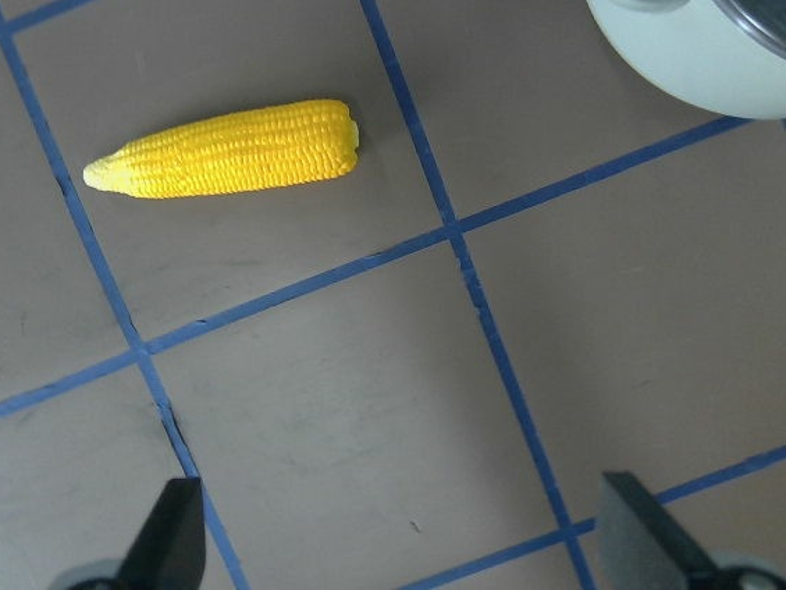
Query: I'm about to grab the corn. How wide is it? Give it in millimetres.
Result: 47mm
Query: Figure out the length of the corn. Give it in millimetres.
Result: 182mm
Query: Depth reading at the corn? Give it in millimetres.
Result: 396mm
